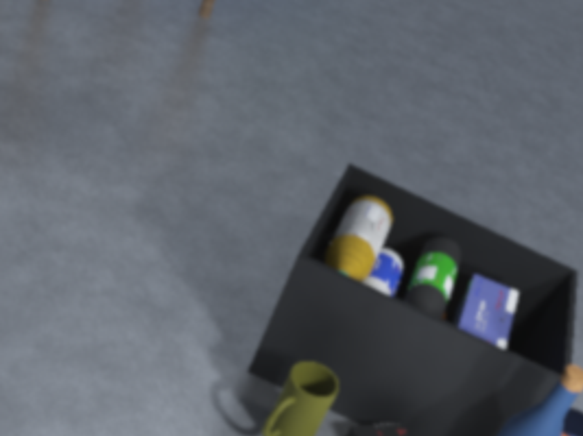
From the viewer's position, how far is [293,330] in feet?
4.360

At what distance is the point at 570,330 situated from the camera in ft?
4.429

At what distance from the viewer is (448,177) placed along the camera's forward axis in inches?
82.53

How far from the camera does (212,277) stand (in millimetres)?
1539

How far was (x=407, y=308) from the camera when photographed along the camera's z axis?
1260mm

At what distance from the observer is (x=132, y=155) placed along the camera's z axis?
1.744m

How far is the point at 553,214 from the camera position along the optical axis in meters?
2.127

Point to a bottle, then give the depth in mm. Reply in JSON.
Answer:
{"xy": [435, 275], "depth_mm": 1417}
